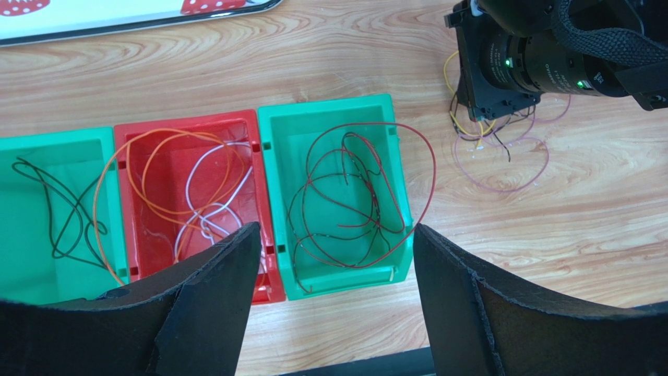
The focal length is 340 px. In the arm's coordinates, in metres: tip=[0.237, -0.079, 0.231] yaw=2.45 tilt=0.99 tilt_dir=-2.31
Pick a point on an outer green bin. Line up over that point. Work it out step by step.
Outer green bin: at (293, 123)
Where the gripper would land: (322, 231)
Offset right in the image ≈ -0.032 m
Offset up in the image ≈ 0.102 m
Image right, in the arm's axes = (cos(yaw), sin(yaw)) = (cos(2.45), sin(2.45)) = (-0.770, 0.638)
Image up, in the arm's axes = (-sin(yaw), cos(yaw)) = (-0.638, -0.770)
Move = offset right · image right + offset up · image up = -0.032 · (-0.770, 0.638) + 0.102 · (-0.638, -0.770) = (-0.040, -0.099) m
Goal = tip + move = (0.237, -0.079) + (-0.040, -0.099) = (0.197, -0.178) m
Distance to move = √((-0.040)² + (-0.099)²) = 0.107 m
Lined up already (within 0.02 m)? 0.107 ≥ 0.02, so no
